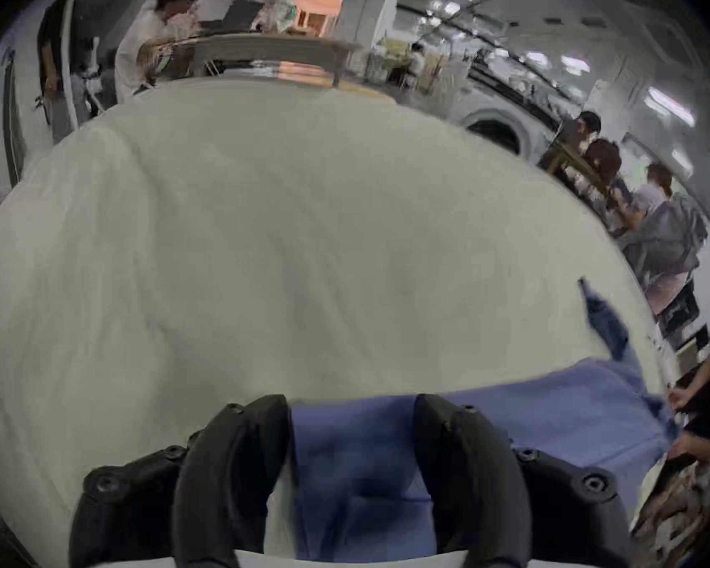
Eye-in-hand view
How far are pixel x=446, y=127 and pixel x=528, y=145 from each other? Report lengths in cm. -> 83 centimeters.
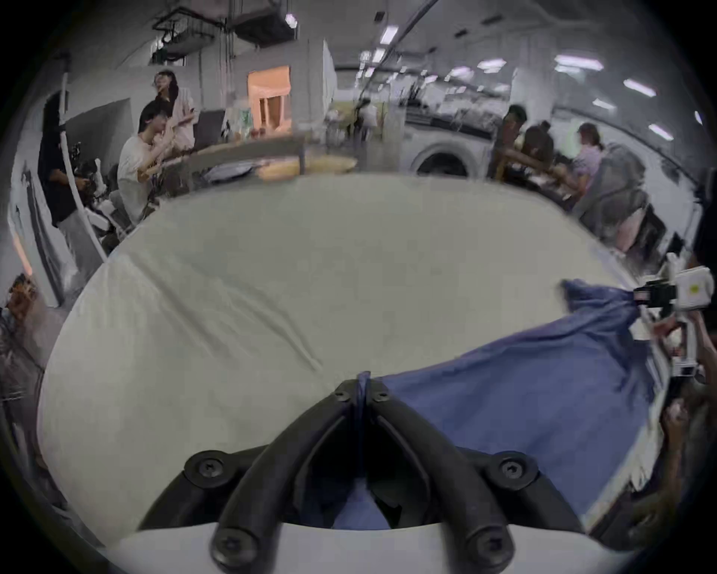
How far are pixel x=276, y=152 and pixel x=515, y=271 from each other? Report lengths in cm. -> 101 centimeters.
